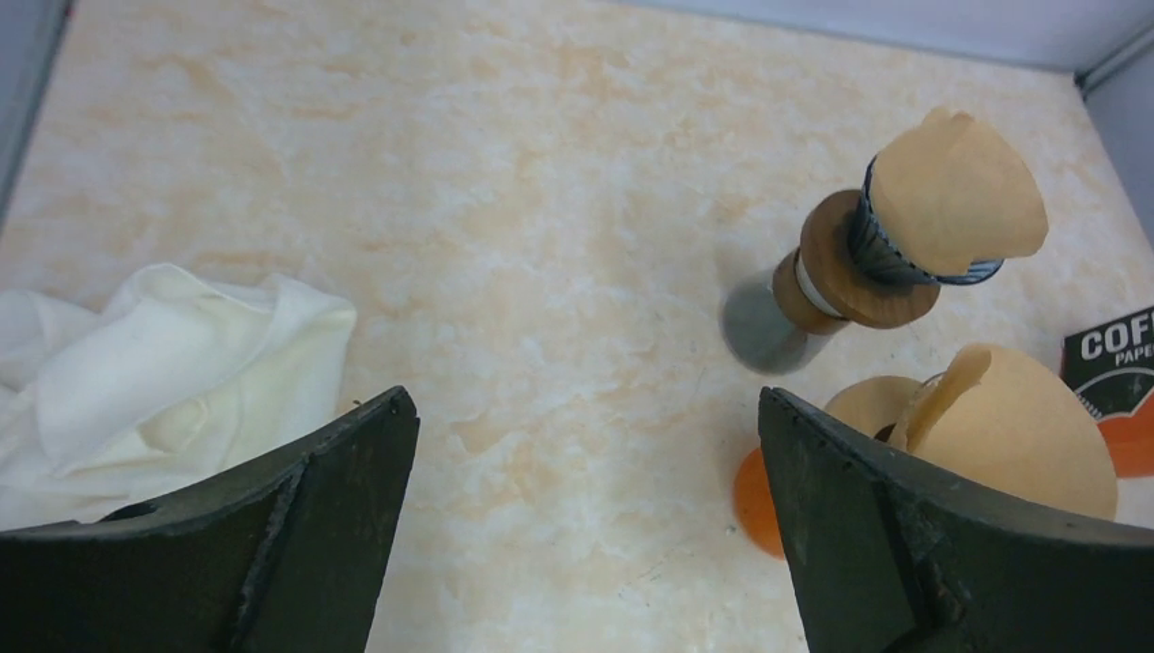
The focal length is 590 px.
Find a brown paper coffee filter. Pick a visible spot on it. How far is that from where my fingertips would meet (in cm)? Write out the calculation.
Where the fingertips would meet: pixel (586, 403), depth ≈ 14.9 cm
Brown paper coffee filter: pixel (960, 210), depth ≈ 31.5 cm
Ahead = object depth - fingertip depth = 31.5 - 14.9 = 16.6 cm
Right of the fingertips ≈ 20.2 cm
Down from the fingertips ≈ -8.2 cm
Distance = √(ahead² + right² + down²) = √(16.6² + 20.2² + (-8.2)²) = 27.4 cm
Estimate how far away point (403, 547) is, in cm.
38.9
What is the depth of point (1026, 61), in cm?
77.6
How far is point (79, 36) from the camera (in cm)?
47.0
